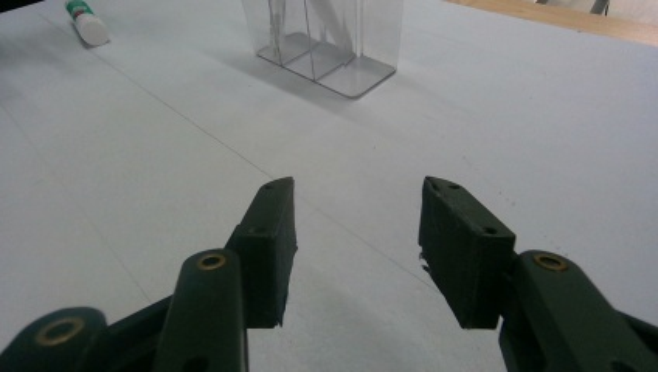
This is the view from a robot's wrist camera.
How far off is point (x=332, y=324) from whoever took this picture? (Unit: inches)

roughly 5.9 in

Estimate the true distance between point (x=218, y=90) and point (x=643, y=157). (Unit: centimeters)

roughly 30.1 cm

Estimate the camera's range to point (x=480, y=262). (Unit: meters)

roughly 0.072 m

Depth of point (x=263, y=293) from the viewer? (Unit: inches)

roughly 3.0 in

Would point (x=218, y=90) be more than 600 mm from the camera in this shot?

nope

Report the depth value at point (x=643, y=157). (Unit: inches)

roughly 8.0 in

